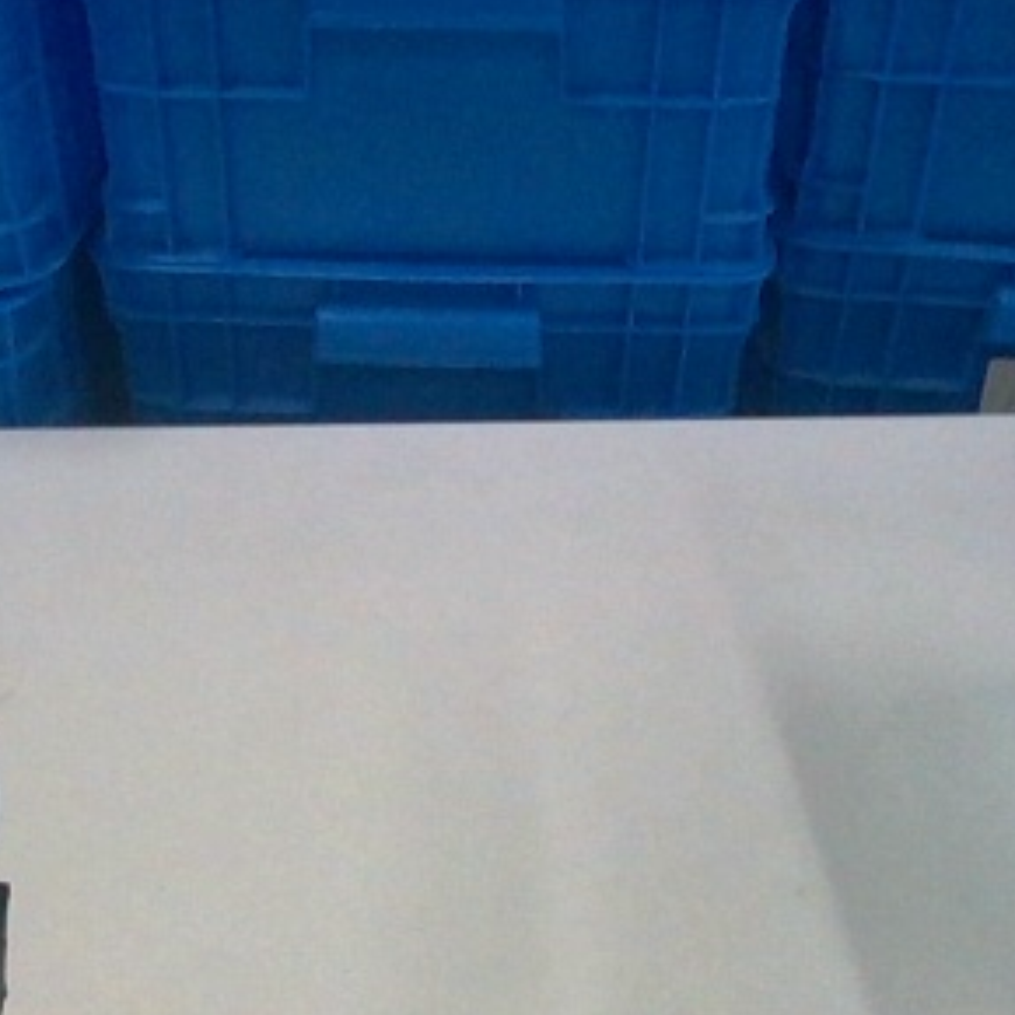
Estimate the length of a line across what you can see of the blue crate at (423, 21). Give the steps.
Real size ≈ 28.4 cm
Edge pixels: (92, 21), (785, 21)
Size in pixels = 785 − 92 = 693 px
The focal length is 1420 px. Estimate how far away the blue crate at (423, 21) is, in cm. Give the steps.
Depth = focal length × real size ÷ size in pixels = 1420 × 28.4 ÷ 693 = 58.2 cm
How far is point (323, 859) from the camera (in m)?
0.405
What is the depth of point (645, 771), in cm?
43.5
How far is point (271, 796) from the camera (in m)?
0.426
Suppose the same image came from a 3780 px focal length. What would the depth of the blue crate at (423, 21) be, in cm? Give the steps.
Depth = focal length × real size ÷ size in pixels = 3780 × 28.4 ÷ 693 = 154.9 cm
